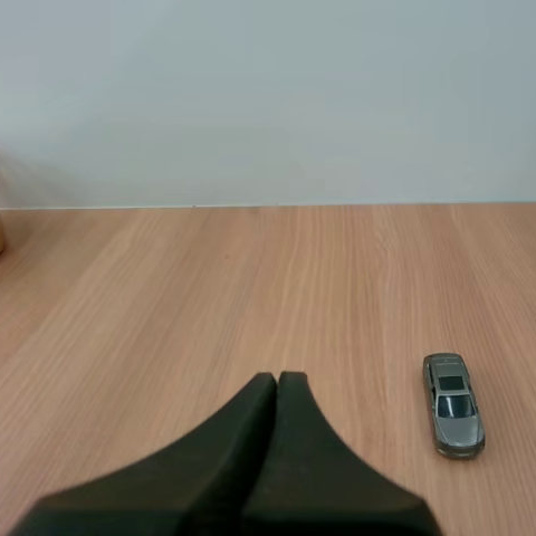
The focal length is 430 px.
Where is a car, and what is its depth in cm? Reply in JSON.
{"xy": [460, 438], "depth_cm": 23.0}
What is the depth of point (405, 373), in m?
0.286
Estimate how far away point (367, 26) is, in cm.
38.3
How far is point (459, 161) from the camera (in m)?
0.457
